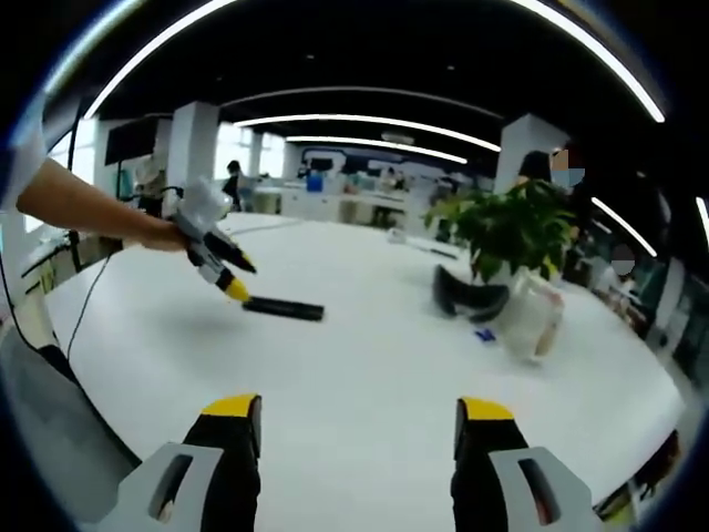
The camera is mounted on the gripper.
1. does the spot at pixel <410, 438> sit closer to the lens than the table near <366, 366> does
yes
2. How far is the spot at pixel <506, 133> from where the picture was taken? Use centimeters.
roughly 247.1 centimeters
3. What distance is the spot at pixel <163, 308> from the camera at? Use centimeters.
roughly 34.1 centimeters
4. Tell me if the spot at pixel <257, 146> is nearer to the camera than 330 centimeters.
no
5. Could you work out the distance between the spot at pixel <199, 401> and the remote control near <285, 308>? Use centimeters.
roughly 22.0 centimeters
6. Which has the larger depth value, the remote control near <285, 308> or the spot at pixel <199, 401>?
the remote control near <285, 308>
